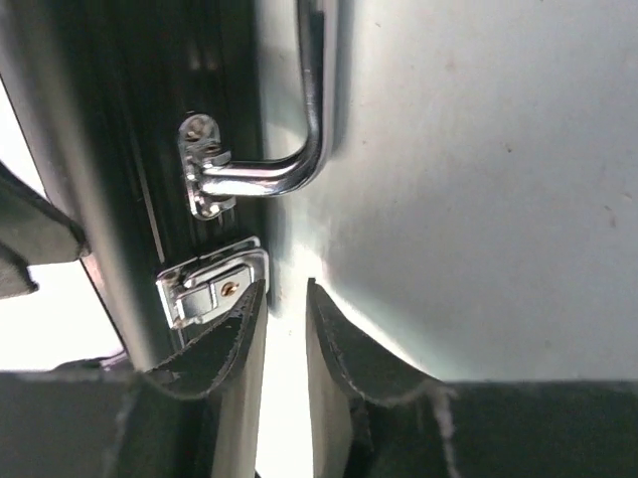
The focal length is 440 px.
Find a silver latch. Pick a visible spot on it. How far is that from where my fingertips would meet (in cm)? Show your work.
Where the fingertips would meet: at (284, 291), depth ≈ 14.9 cm
Silver latch: at (201, 286), depth ≈ 15.7 cm
Ahead = object depth - fingertip depth = 15.7 - 14.9 = 0.8 cm
Right of the fingertips ≈ -3.0 cm
Down from the fingertips ≈ -0.1 cm
Total distance = √(ahead² + right² + down²) = √(0.8² + (-3.0)² + (-0.1)²) = 3.1 cm
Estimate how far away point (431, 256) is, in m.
0.11
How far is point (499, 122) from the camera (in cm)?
8.0
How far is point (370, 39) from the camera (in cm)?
9.9
